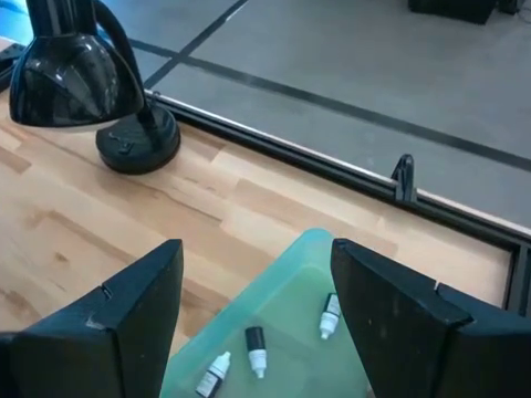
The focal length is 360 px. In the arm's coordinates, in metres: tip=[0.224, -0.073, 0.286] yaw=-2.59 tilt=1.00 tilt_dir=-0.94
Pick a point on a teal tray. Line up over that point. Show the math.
Teal tray: pixel (314, 366)
Spot straight below the gripper: (279, 397)
Error right in the picture ≈ 0.038 m
Error up in the picture ≈ 0.027 m
Picture right, in the arm's axes = (cos(yaw), sin(yaw)) = (cos(-2.59), sin(-2.59)) = (-0.852, -0.524)
Picture up, in the arm's axes = (-sin(yaw), cos(yaw)) = (0.524, -0.852)
Move = error right × picture right + error up × picture up = 0.038 × (-0.852, -0.524) + 0.027 × (0.524, -0.852) = (-0.018, -0.043) m
New position = tip + move = (0.224, -0.073) + (-0.018, -0.043) = (0.206, -0.116) m
Distance to move = √((-0.018)² + (-0.043)²) = 0.047 m
Already lined up (within 0.02 m)? 0.047 ≥ 0.02, so no
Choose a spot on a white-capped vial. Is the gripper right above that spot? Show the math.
White-capped vial: pixel (329, 318)
Spot straight below the gripper: (279, 397)
Error right in the picture ≈ 0.057 m
Error up in the picture ≈ 0.070 m
Picture right, in the arm's axes = (cos(yaw), sin(yaw)) = (cos(-2.59), sin(-2.59)) = (-0.852, -0.524)
Picture up, in the arm's axes = (-sin(yaw), cos(yaw)) = (0.524, -0.852)
Move = error right × picture right + error up × picture up = 0.057 × (-0.852, -0.524) + 0.070 × (0.524, -0.852) = (-0.012, -0.090) m
New position = tip + move = (0.224, -0.073) + (-0.012, -0.090) = (0.212, -0.163) m
Distance to move = √((-0.012)² + (-0.090)²) = 0.091 m
Lined up (within 0.02 m)? 0.091 ≥ 0.02, so no
